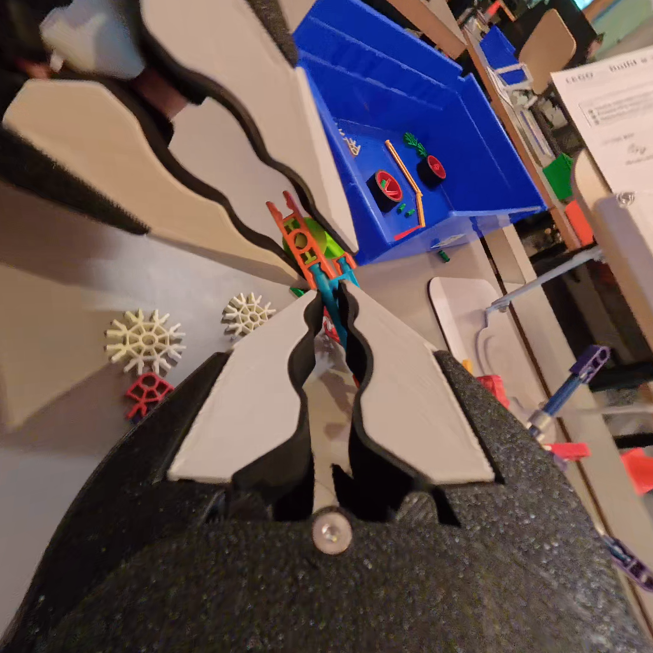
- How far is the spot at pixel <352, 48> from the spot at pixel <360, 439>?
Options: 0.381 m | 0.181 m
- 0.381 m
- Roughly how far is the spot at pixel <430, 260> from the spot at pixel <337, 266> in the actual scene?
Options: 1.361 m | 0.295 m | 0.634 m
- 0.295 m
- So how far away from us is the spot at pixel <15, 75> in this picture?
Options: 0.083 m | 0.477 m | 0.149 m | 0.266 m
- 0.083 m
- Please report the distance between the lens and the spot at pixel <509, 27>.
Options: 0.999 m | 2.090 m
- 2.090 m
- Is it the spot at pixel <337, 266> or the spot at pixel <430, 260> that's closer to the camera?
Options: the spot at pixel <337, 266> | the spot at pixel <430, 260>
- the spot at pixel <337, 266>
- How do the spot at pixel <352, 48> and the spot at pixel <425, 15> compare, which is closer to the camera?
Options: the spot at pixel <352, 48> | the spot at pixel <425, 15>
- the spot at pixel <352, 48>
